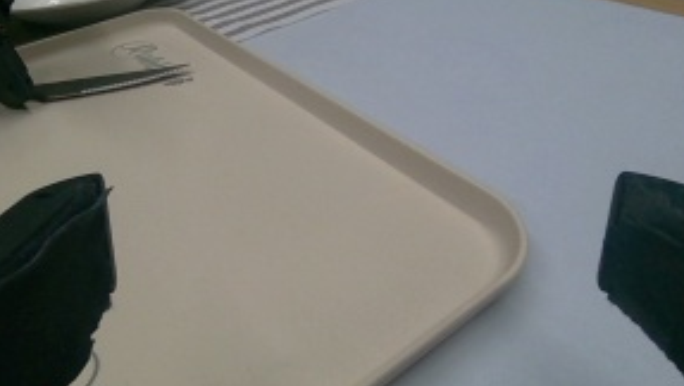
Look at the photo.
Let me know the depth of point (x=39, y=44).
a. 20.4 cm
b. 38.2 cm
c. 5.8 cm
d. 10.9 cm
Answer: b.
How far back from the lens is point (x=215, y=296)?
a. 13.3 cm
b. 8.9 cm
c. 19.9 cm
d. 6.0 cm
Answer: c.
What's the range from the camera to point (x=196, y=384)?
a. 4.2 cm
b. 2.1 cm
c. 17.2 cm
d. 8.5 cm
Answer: c.
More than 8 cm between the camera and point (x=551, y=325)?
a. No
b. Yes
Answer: b.
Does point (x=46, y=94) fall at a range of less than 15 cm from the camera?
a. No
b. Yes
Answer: a.
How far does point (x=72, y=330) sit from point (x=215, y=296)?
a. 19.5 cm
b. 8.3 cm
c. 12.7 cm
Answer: c.
